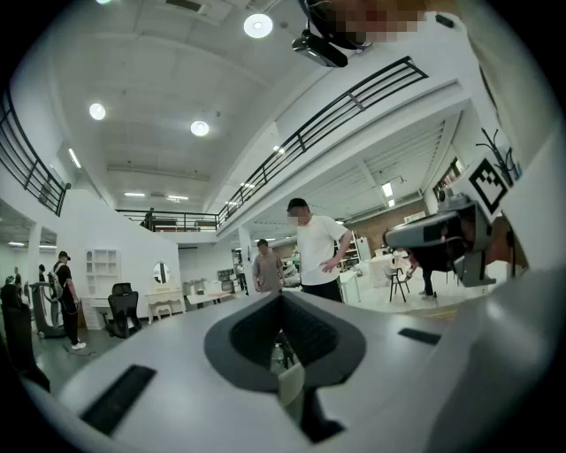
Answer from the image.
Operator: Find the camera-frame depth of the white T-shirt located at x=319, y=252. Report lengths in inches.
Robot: 50.6 inches
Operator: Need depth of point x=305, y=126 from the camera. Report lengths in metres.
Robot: 2.398 metres
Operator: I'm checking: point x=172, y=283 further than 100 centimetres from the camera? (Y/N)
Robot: Y
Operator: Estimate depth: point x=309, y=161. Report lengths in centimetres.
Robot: 209.3 centimetres
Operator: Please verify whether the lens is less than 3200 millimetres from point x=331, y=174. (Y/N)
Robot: Y
